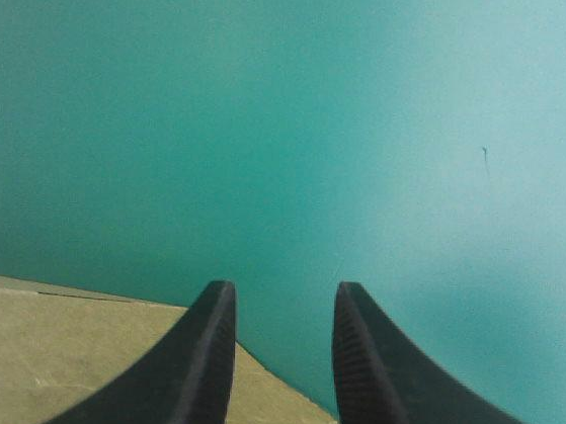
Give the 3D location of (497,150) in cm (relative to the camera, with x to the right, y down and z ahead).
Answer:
(10.9, -3.1, 25.5)

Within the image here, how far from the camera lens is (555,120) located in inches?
9.70

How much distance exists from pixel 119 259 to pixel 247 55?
161mm

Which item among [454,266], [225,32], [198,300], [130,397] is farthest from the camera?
[225,32]

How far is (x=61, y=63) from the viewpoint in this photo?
1.281 feet

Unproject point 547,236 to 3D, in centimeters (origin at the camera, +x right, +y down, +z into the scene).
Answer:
(12.5, 1.1, 24.1)

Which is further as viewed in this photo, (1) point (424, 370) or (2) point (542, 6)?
(2) point (542, 6)

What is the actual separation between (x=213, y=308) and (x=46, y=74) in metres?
0.36

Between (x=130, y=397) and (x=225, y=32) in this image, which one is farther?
(x=225, y=32)

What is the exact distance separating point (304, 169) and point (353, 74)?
0.207 feet

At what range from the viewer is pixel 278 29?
316mm

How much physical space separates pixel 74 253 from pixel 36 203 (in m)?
0.06

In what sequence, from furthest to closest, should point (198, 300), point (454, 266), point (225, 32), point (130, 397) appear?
point (225, 32) → point (454, 266) → point (198, 300) → point (130, 397)

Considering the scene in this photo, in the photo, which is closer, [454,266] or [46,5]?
[454,266]

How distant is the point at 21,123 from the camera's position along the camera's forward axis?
1.303 ft

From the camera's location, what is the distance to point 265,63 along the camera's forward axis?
316 mm

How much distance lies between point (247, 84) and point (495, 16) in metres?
0.15

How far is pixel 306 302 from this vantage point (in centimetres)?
28.2

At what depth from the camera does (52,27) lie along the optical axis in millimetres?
401

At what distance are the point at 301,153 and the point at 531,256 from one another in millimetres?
133

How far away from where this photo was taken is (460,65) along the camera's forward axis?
268 millimetres

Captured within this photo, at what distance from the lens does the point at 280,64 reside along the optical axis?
0.31 m

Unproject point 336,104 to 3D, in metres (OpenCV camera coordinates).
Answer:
(0.032, -0.063, 0.293)
